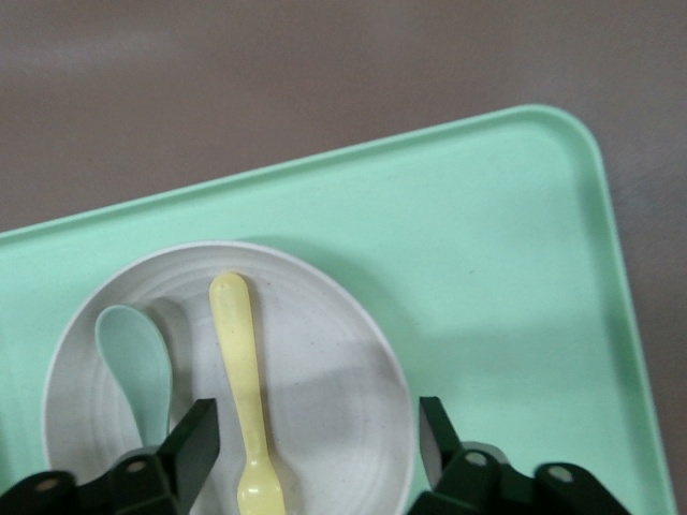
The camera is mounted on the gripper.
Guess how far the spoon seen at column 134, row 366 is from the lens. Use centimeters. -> 22.2 centimeters.
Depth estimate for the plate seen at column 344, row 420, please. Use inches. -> 8.9 inches.
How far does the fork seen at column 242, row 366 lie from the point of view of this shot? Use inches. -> 8.8 inches.
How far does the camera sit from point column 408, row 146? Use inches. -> 8.7 inches.
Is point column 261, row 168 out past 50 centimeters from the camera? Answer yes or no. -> No.
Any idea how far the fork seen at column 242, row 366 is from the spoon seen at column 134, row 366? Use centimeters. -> 5.7 centimeters.
